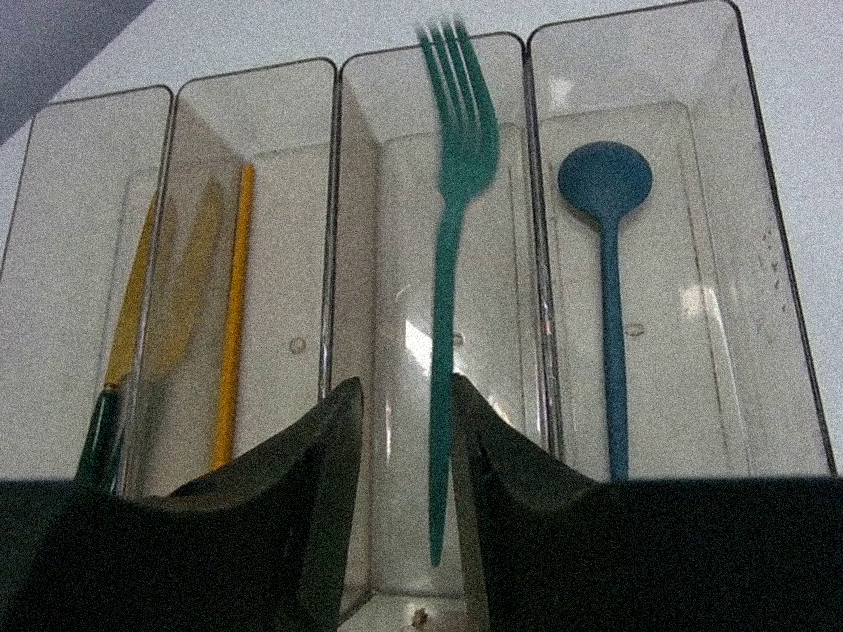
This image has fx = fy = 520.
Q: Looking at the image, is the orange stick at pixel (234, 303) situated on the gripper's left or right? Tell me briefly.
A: Confirmed: left.
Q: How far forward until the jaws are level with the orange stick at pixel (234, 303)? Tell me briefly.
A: 93 mm.
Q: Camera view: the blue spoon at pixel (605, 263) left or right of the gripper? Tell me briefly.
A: Right, that's it.
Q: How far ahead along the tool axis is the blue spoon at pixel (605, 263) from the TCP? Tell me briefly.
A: Around 83 mm forward.
